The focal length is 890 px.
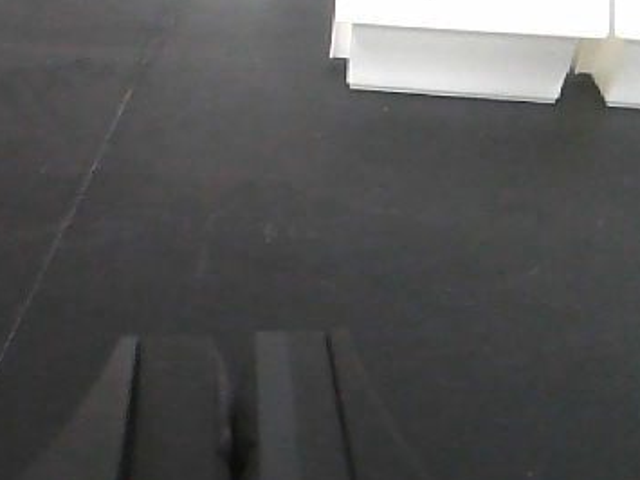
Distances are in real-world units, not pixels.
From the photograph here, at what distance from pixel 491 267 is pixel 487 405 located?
0.089 m

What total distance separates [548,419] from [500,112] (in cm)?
25.6

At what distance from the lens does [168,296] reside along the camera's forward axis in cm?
38.3

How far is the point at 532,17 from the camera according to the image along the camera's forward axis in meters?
0.526

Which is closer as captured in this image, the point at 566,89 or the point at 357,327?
the point at 357,327

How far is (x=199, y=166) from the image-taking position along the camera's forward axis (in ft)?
1.553

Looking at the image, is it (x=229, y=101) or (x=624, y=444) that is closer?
(x=624, y=444)

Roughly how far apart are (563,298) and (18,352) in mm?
233

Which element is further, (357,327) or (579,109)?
(579,109)

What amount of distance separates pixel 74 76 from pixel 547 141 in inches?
11.50

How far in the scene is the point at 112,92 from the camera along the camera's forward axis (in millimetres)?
541

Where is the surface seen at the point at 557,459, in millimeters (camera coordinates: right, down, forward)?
(83, 76, 331)

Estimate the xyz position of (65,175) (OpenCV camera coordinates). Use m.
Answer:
(-0.133, -0.033, 0.455)

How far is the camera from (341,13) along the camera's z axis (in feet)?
1.732

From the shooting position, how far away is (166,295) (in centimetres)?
38.4

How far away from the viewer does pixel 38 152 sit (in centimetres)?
47.2

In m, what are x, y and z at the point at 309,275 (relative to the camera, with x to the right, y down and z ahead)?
(-0.005, 0.016, 0.404)

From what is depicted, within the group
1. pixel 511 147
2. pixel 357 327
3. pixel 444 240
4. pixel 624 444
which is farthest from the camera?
pixel 511 147

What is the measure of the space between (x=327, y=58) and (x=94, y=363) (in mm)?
328

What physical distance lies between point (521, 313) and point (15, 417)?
0.213 metres

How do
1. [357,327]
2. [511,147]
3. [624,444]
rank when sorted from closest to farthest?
1. [624,444]
2. [357,327]
3. [511,147]

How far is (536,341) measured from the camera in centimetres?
38.2

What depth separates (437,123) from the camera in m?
0.538
